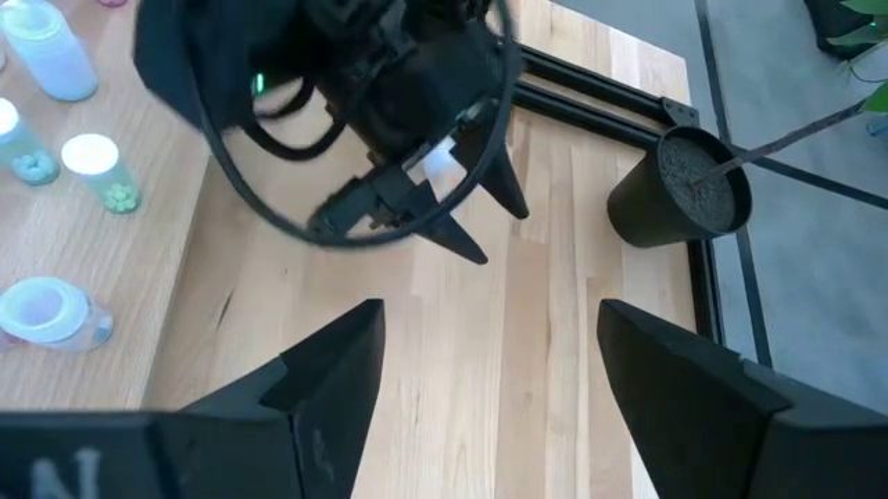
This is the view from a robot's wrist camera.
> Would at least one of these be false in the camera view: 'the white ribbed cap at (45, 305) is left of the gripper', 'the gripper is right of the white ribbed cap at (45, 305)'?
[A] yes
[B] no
[B]
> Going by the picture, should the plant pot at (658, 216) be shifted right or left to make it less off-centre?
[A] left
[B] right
[A]
